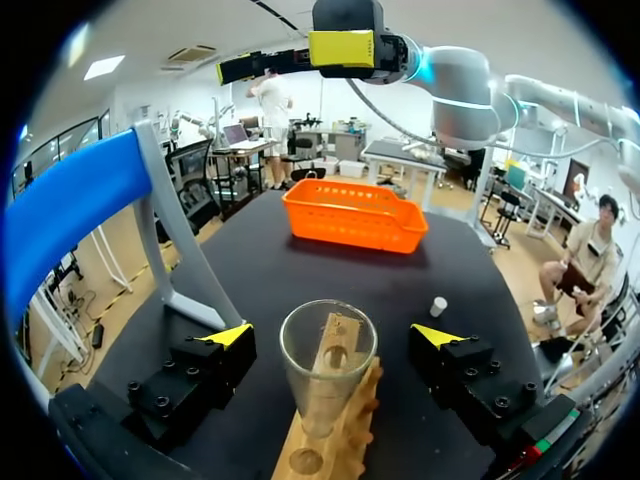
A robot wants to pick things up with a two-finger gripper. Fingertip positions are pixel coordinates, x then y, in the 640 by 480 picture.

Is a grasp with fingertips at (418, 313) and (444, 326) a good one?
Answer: No

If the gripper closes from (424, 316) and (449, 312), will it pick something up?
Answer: Yes

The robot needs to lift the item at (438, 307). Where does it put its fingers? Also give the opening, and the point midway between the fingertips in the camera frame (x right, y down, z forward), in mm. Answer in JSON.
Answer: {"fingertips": [[424, 304], [446, 317]], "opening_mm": 43, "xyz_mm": [165, 96, 294]}

